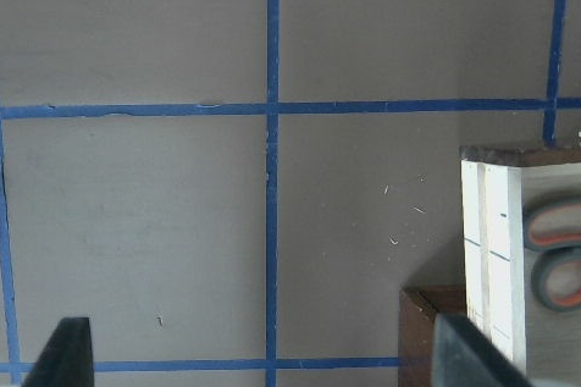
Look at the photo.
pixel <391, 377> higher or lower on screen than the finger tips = lower
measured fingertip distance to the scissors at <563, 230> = 31.1 cm
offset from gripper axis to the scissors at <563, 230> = right by 21.2 cm; down by 3.9 cm
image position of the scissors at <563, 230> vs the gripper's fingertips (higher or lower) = higher
